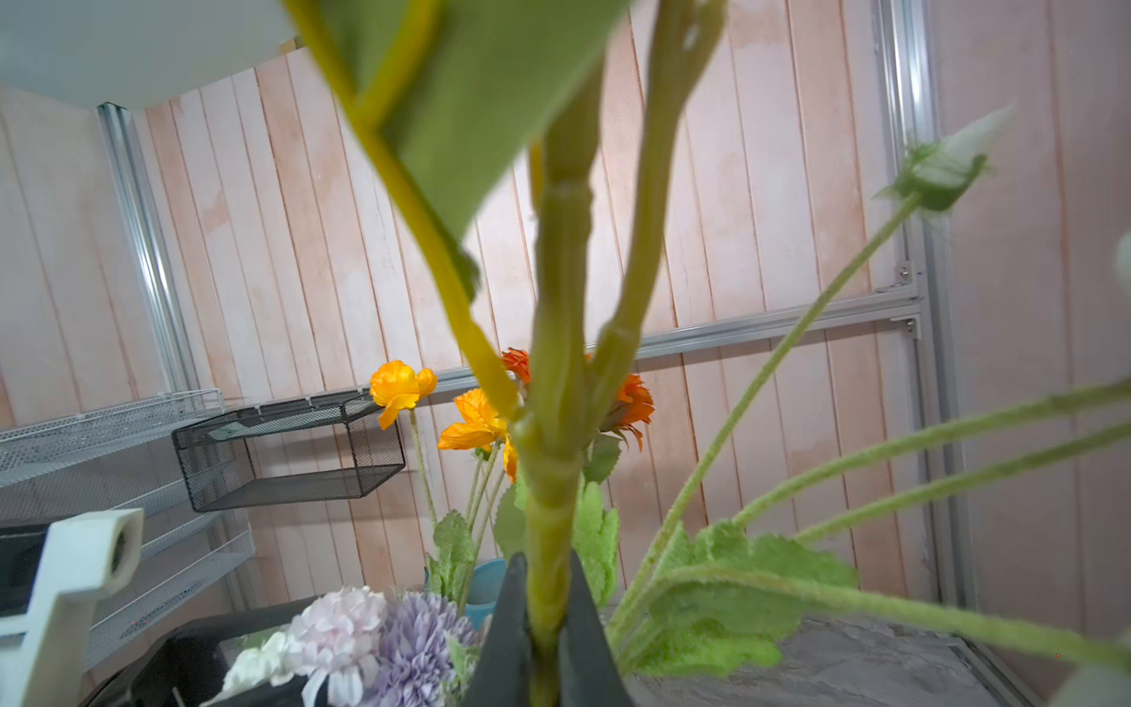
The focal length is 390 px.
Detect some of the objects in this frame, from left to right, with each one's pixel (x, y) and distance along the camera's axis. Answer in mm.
black plastic bin: [188, 666], 212 mm
black mesh basket: [328, 446], 744 mm

